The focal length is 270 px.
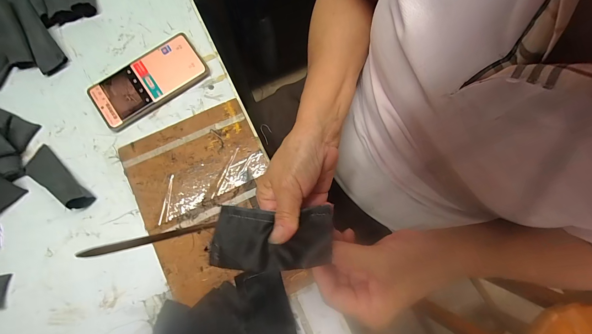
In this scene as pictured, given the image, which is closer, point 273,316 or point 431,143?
point 431,143

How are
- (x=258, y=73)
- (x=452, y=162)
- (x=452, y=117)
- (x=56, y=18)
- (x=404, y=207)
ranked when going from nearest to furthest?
(x=452, y=117)
(x=452, y=162)
(x=404, y=207)
(x=56, y=18)
(x=258, y=73)

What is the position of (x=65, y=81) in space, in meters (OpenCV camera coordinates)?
(-0.337, -0.126, 0.403)

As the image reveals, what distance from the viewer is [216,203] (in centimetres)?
36.5

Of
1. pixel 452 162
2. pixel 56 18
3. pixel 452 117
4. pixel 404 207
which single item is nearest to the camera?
pixel 452 117

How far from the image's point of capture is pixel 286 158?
9.39 inches

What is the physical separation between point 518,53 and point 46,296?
0.548 metres

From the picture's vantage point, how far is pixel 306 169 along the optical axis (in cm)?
23.9

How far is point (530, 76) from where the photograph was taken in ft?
0.541

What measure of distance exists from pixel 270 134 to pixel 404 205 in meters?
0.235

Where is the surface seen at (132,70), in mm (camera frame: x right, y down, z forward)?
(-234, -138, 394)

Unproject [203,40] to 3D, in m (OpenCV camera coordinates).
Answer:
(-0.141, -0.191, 0.417)

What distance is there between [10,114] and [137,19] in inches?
8.78

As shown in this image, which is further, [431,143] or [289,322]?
[289,322]

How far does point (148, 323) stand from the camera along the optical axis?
346 millimetres

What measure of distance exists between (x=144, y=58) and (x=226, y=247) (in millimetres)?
312

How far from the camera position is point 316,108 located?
0.844 ft

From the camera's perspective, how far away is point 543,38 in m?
0.160

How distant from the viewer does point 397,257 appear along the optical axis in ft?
0.648

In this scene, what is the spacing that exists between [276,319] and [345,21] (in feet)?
1.166

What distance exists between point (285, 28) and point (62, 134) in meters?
0.664

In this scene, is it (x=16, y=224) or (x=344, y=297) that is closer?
(x=344, y=297)

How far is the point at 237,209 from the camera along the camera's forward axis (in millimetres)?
257
